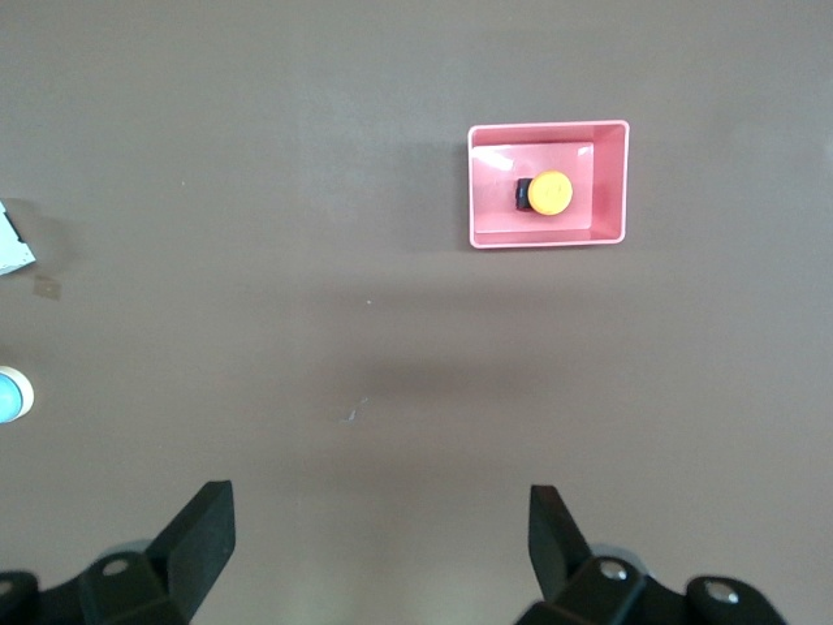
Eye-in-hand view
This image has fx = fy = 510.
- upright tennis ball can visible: no
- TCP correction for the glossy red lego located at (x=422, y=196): not found
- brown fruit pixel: not in view
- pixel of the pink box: (x=612, y=182)
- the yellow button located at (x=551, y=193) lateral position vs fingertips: 13.1 cm right
